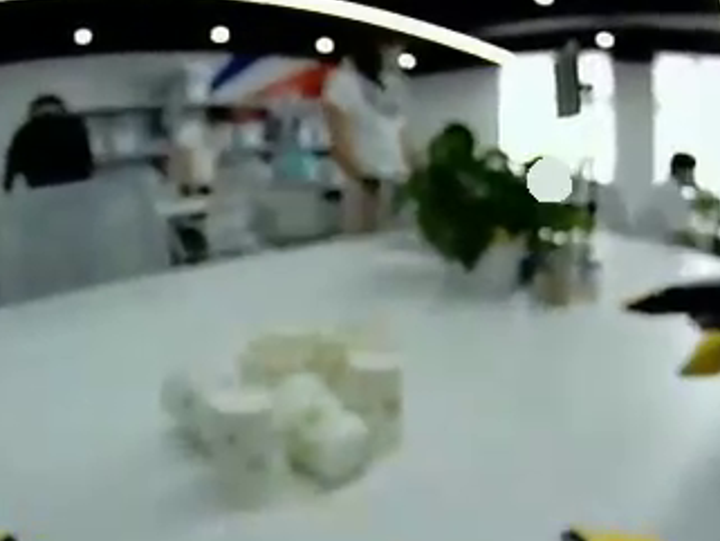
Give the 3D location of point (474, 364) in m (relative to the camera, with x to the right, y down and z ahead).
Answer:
(0.152, 0.119, 0.608)

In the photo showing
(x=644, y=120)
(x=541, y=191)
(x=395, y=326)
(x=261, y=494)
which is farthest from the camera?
(x=644, y=120)

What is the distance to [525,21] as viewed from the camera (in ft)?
15.297

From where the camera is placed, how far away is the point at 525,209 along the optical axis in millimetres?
861

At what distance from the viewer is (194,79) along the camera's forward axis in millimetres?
4957

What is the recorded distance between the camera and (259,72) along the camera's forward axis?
5461 mm

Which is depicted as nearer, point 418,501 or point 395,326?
point 418,501

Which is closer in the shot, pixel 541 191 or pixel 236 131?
pixel 541 191

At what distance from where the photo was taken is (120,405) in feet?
1.552

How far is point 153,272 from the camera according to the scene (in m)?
1.117

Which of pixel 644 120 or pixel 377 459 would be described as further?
pixel 644 120

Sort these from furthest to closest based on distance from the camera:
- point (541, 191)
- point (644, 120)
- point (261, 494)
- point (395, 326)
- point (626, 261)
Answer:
point (644, 120), point (626, 261), point (541, 191), point (395, 326), point (261, 494)

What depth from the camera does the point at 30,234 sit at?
0.918 metres

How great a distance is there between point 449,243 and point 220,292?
1.506 feet

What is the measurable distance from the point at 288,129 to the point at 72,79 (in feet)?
8.018

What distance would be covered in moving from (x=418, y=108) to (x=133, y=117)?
389.8cm

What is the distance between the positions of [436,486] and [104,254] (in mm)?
980

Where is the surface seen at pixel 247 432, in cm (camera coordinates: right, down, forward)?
(-7.9, 11.5, 32.1)

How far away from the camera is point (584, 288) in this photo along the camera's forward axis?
2.931ft

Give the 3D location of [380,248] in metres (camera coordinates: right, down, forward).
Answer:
(0.060, -0.065, 1.396)

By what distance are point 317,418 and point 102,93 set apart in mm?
5150

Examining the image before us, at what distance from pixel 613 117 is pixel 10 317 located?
589.4 centimetres

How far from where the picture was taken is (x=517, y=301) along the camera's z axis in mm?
887
